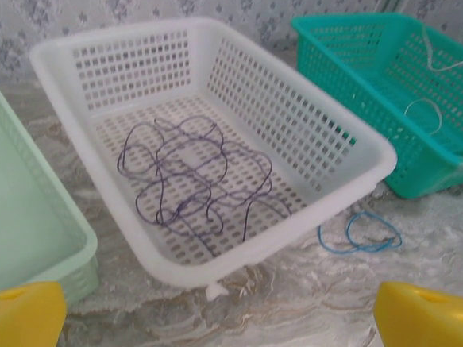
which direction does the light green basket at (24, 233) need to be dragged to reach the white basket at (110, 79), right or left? right
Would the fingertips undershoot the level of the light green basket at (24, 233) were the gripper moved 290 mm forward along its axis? No
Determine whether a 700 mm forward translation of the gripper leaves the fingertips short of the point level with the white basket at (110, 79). No
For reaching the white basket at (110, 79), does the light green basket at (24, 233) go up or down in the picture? up
